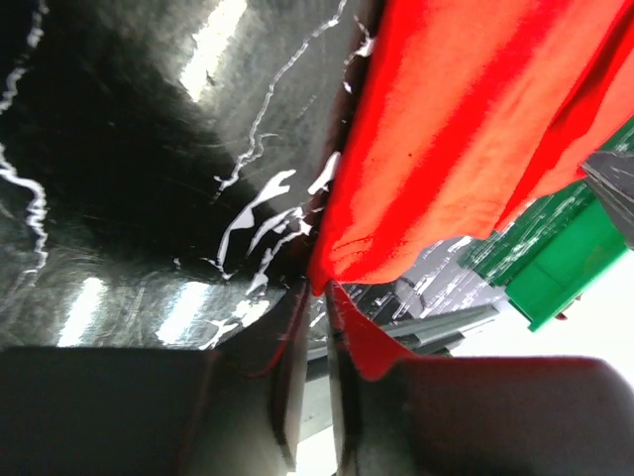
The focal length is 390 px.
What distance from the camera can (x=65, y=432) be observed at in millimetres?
30

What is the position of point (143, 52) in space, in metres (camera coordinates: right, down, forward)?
(-0.029, -0.031, 0.062)

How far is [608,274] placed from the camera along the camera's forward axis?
616 mm

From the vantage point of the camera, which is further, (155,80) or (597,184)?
(597,184)

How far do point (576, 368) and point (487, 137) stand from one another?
0.126 m

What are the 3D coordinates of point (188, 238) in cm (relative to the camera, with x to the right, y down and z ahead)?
(-3.3, -0.1, 9.7)

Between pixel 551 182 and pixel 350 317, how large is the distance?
6.24 inches

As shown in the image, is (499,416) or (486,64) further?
(486,64)

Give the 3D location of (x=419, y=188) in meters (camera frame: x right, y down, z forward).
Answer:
(0.036, -0.019, 0.137)

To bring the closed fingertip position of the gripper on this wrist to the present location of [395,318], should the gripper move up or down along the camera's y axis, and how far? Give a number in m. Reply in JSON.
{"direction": "down", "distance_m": 0.036}

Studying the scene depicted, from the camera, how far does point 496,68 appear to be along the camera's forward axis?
0.114m

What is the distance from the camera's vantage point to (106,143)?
0.225ft

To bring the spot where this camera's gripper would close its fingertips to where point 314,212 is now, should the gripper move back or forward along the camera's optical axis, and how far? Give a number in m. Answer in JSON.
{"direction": "back", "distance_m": 0.026}

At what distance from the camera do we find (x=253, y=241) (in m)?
0.114

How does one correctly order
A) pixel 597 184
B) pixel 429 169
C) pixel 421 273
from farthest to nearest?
pixel 597 184 → pixel 421 273 → pixel 429 169

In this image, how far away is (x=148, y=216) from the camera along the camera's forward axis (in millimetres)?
85

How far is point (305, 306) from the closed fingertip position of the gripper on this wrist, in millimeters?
20

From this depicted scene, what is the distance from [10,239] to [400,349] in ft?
0.262

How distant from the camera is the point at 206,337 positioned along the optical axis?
0.442 feet

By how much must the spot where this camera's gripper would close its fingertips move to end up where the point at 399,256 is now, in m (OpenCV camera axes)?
(0.036, -0.013, 0.014)

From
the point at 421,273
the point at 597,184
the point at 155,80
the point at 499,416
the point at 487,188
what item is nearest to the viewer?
the point at 499,416

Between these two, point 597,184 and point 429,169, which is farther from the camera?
point 597,184

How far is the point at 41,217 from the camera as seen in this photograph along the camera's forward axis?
0.070m

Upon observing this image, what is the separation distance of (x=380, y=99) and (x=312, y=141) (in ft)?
0.067

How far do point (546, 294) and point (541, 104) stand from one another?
37.0cm

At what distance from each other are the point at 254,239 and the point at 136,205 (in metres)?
0.039

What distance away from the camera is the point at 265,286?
0.136m
